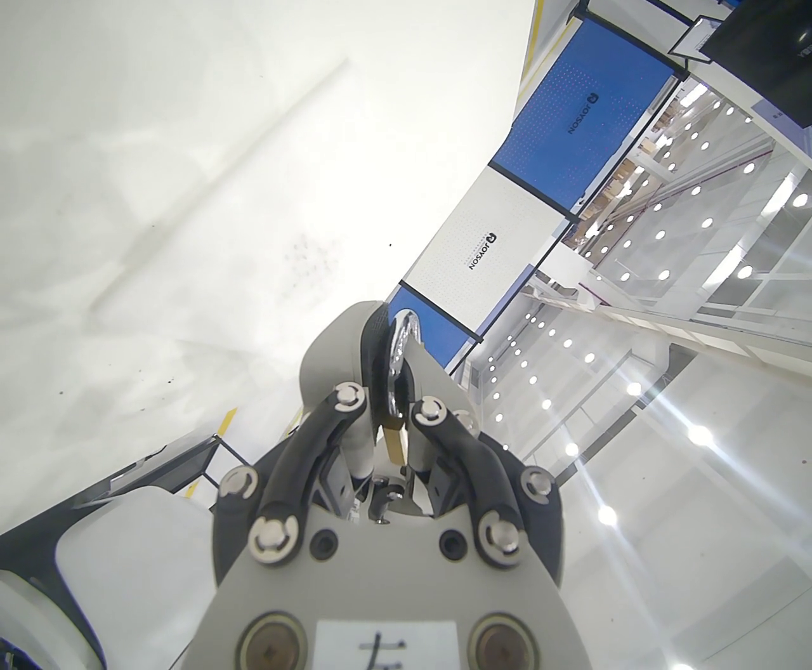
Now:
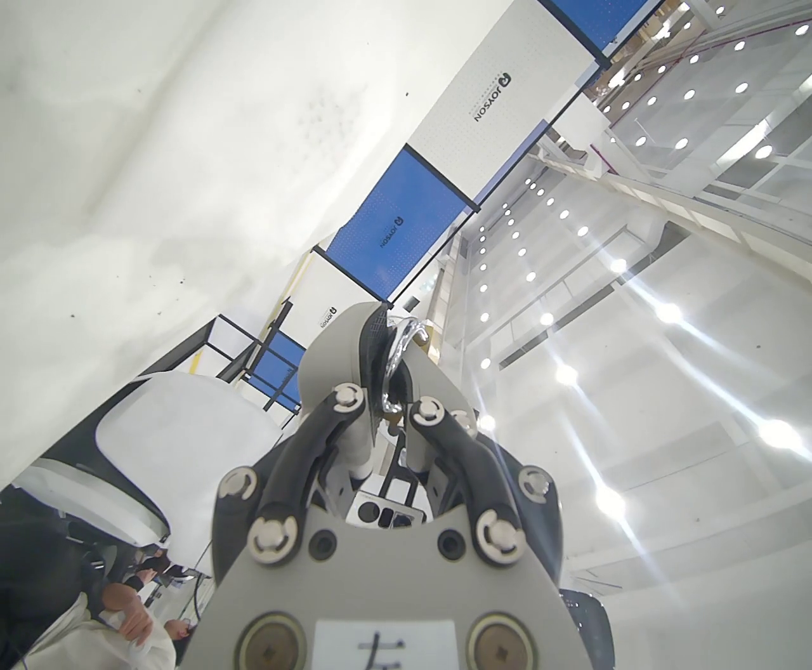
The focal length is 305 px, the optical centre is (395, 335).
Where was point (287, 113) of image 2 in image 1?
[276, 252]
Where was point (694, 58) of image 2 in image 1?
[657, 206]
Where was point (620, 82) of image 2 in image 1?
[595, 233]
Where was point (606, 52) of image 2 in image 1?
[574, 210]
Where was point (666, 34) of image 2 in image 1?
[628, 192]
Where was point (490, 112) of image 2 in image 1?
[482, 262]
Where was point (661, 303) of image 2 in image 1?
[689, 424]
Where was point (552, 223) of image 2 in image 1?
[557, 351]
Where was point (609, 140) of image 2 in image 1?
[596, 278]
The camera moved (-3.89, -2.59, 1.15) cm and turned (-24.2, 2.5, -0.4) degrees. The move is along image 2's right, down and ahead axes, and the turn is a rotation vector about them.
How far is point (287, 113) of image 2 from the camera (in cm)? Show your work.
Match in image 1: (276, 252)
Lens distortion: too large to triangulate
Depth ≈ 17.7 cm
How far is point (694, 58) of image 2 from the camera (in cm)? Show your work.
Match in image 1: (657, 206)
Lens distortion: too large to triangulate
Depth ≈ 717.1 cm
